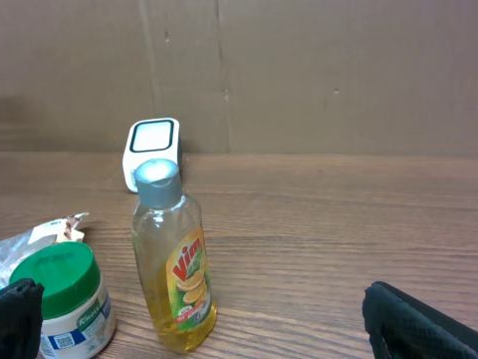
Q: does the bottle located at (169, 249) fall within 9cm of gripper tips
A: no
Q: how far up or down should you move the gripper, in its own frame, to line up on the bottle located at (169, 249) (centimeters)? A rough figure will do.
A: down by 7cm
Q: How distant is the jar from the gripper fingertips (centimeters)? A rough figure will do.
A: 21cm
